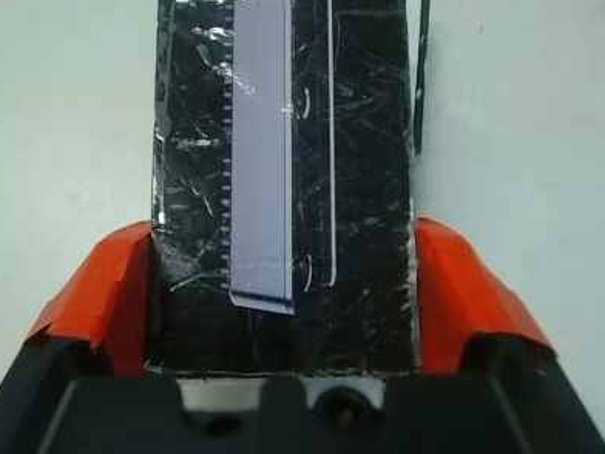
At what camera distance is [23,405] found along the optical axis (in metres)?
0.064

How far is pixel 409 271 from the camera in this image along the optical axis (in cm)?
10.6

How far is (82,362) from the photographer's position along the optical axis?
76mm

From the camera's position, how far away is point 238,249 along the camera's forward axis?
0.107 metres

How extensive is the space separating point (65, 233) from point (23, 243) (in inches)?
0.42

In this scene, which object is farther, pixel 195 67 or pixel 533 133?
pixel 533 133

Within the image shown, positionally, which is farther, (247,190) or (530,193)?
(530,193)

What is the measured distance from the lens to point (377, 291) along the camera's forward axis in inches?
4.10

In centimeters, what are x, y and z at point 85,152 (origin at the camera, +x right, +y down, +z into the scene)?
(-6.7, -2.3, 14.4)

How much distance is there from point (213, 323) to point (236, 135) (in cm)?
4.5

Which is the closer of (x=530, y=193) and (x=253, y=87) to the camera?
(x=253, y=87)

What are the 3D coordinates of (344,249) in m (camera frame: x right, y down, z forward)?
(0.010, 0.005, 0.106)

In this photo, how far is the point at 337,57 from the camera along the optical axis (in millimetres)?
118

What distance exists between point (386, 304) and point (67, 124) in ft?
0.383

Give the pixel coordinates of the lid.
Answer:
[280, 118]

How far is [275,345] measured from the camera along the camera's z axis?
0.101 m

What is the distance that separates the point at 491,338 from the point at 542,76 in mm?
170

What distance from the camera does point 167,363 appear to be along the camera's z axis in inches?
3.94
